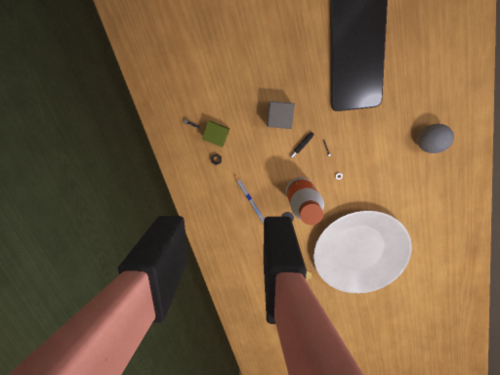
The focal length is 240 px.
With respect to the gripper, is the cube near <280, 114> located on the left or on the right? That's right.
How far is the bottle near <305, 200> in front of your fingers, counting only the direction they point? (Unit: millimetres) 227 millimetres in the pointing direction.
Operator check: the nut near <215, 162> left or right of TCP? Left, that's it.
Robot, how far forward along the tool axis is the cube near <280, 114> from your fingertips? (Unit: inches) About 11.1 inches along the axis.
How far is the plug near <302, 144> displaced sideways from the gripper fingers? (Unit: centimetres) That's 8.5 centimetres to the right.
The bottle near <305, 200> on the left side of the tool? No.
